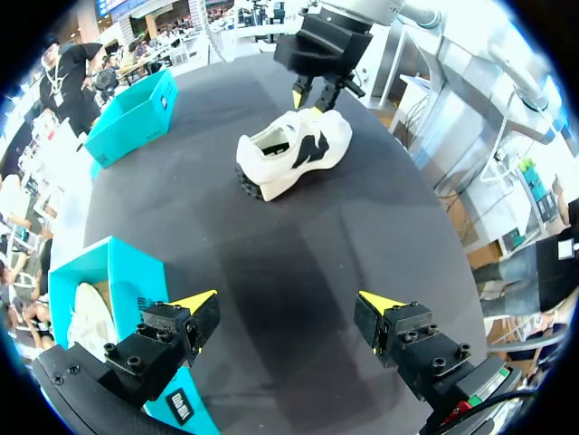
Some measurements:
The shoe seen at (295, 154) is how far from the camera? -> 0.311 m.
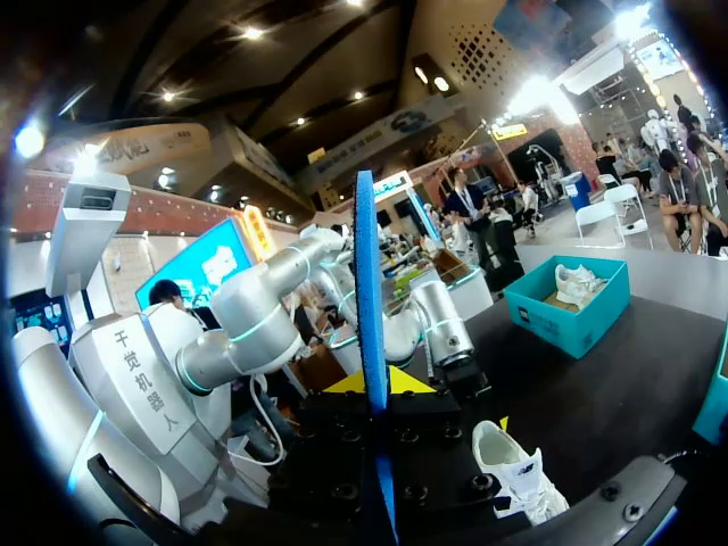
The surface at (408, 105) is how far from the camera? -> 5.587 m.
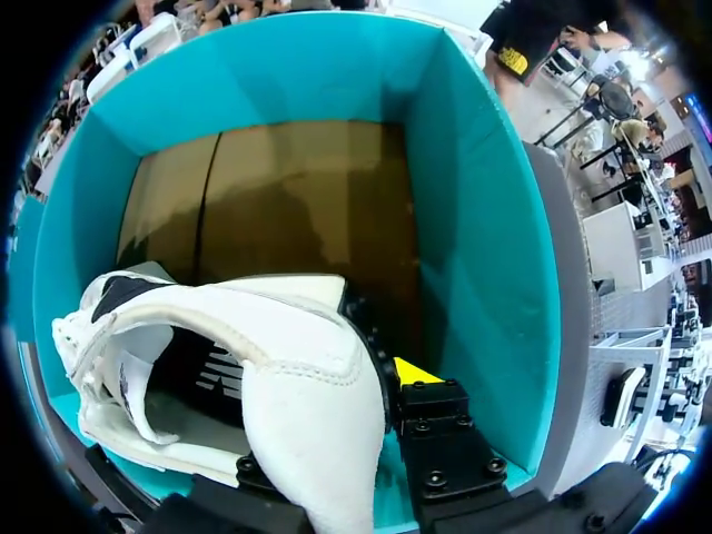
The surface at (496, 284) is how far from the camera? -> 0.107 m.
